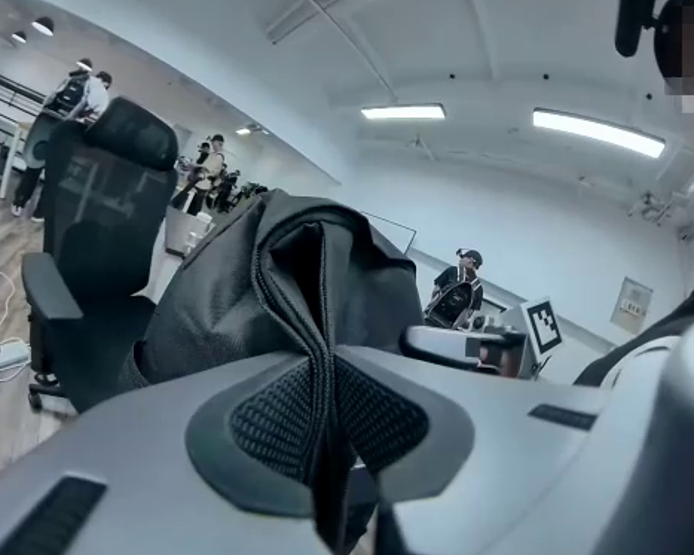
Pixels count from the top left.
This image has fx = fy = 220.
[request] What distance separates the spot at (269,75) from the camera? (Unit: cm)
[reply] Approx. 242.8 centimetres
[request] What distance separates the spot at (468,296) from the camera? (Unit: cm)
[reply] Approx. 217.2 centimetres
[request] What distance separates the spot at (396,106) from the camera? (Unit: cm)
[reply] Approx. 220.9 centimetres
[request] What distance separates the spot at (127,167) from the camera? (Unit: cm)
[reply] Approx. 49.2 centimetres
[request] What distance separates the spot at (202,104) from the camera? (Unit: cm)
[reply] Approx. 358.5 centimetres
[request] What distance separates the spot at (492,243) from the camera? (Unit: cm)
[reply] Approx. 287.7 centimetres
